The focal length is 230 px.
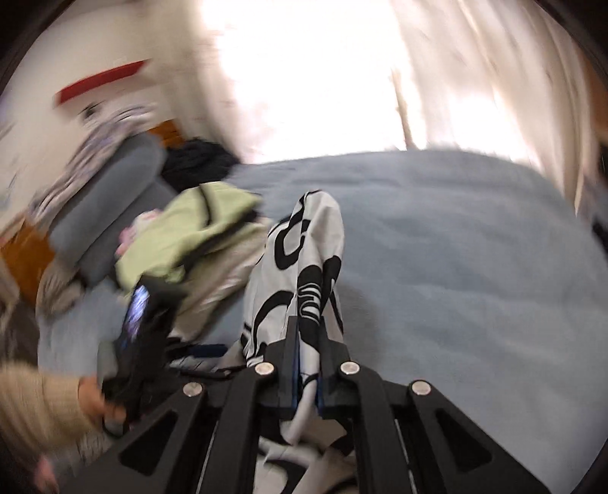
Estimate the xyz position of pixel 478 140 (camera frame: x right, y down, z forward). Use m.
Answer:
(0.712, -0.489, 0.664)

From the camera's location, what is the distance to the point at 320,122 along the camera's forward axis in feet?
3.13

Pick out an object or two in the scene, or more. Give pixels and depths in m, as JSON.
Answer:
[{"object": "blue-covered bed", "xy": [475, 274], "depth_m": 0.273}]

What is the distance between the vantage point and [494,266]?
27.1 centimetres

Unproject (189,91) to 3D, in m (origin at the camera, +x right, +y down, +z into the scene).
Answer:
(-0.696, -0.997, 0.979)

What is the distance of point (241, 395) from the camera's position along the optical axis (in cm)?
6.3

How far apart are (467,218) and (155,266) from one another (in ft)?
1.80

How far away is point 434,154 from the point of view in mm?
674

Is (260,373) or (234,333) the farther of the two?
(234,333)

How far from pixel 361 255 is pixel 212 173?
1.05 m

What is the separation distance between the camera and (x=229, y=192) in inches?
16.66

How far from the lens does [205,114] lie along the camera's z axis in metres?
1.07

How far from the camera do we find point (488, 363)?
0.577 feet

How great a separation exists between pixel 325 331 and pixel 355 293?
210 millimetres

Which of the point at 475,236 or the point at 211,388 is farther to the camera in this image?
the point at 475,236

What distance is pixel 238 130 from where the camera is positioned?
1.12m

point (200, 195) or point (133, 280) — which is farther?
point (200, 195)

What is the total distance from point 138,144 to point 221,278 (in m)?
0.76
